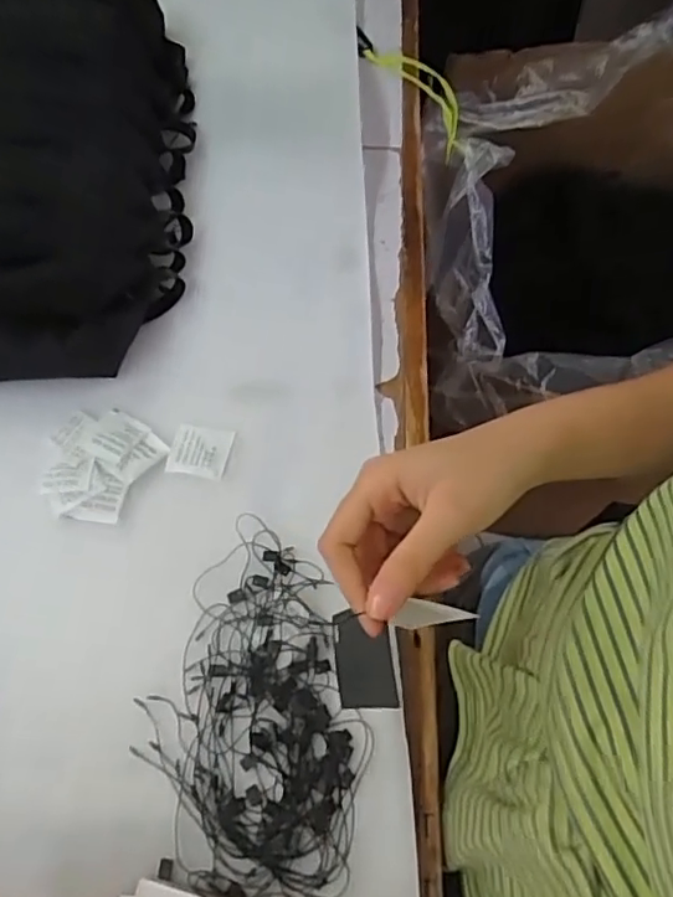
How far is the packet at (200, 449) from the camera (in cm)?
51.5
